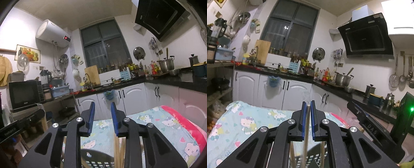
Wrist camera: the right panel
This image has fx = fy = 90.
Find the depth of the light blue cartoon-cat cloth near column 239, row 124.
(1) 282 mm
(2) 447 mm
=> 1
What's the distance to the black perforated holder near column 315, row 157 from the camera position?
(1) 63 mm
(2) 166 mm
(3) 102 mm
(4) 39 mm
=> 2
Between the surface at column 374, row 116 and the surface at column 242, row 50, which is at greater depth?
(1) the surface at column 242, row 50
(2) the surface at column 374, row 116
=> 1
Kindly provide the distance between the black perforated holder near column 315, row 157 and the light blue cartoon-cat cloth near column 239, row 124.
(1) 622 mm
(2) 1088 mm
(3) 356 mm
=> 3
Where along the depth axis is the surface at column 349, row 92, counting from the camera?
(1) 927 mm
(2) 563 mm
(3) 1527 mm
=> 1
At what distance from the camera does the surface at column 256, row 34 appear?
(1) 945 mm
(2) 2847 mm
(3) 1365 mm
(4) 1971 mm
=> 3
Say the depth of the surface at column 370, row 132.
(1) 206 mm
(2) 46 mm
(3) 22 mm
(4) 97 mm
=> 4
